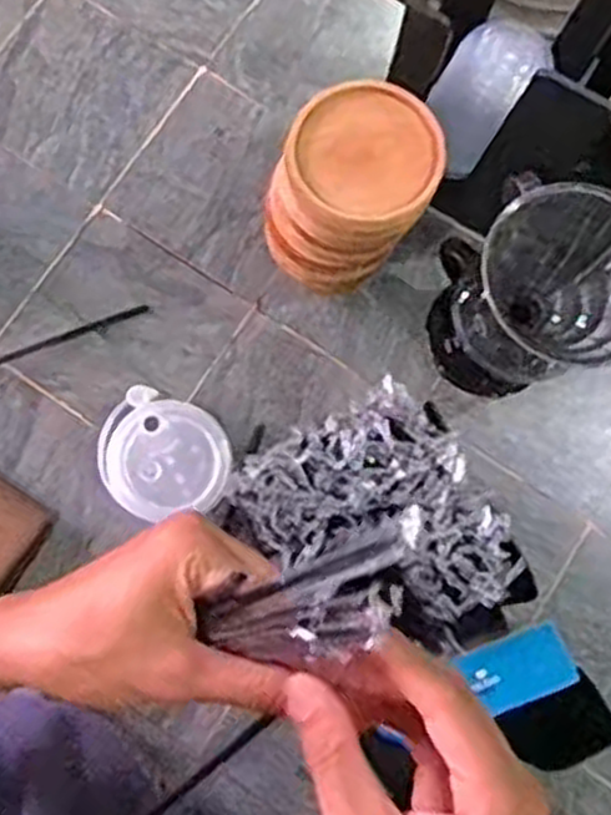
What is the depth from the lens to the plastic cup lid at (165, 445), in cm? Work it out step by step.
Edges: (150, 386), (150, 522)
Real size across the line of sight ≈ 9.9 cm
Size in the image = 522 - 386 = 136 px
Focal length ≈ 920 px
Distance from the camera = focal length × real size / size in the image = 920 × 9.9 / 136 = 67.0 cm
